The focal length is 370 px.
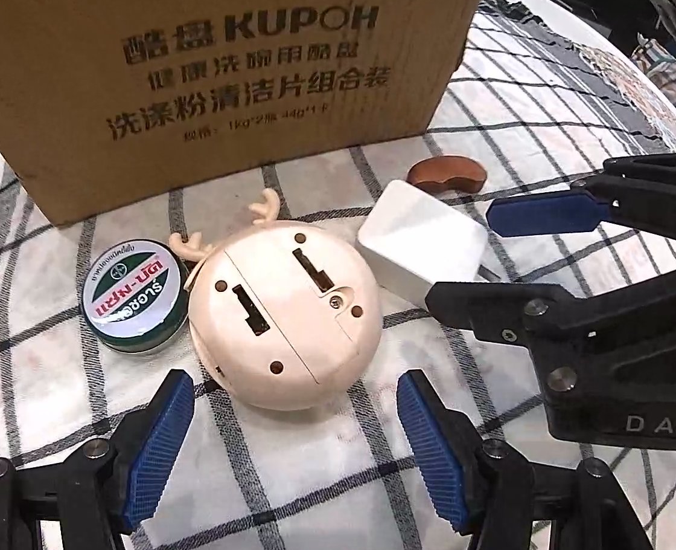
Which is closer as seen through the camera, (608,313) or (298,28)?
(608,313)

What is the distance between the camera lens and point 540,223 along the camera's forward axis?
0.477 feet

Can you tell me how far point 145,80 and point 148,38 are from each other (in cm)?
1.9

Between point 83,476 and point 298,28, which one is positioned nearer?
point 83,476

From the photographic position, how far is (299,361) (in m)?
0.117

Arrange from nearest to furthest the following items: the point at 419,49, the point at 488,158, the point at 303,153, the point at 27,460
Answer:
1. the point at 27,460
2. the point at 419,49
3. the point at 303,153
4. the point at 488,158

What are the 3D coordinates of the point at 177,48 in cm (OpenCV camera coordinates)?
(-5.6, -8.4, 10.8)

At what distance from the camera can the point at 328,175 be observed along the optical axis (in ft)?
0.648

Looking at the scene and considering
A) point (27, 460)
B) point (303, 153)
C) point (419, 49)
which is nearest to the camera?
point (27, 460)

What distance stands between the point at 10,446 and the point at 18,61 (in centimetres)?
16.1

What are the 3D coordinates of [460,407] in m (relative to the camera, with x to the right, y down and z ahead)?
(0.054, 0.057, 0.148)

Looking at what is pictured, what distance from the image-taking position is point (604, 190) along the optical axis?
121mm

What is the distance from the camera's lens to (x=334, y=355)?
12.0 centimetres

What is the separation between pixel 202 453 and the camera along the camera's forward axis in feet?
0.409

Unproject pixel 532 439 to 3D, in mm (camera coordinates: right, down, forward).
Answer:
(94, 75, 145)

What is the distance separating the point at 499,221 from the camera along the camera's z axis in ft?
0.525

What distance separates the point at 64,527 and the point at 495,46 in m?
0.484

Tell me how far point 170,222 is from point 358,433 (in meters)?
0.132

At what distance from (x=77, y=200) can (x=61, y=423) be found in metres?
0.108

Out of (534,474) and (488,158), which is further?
(488,158)

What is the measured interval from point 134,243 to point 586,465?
17.8cm

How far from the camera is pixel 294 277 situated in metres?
0.127

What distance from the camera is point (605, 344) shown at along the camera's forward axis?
0.077 metres
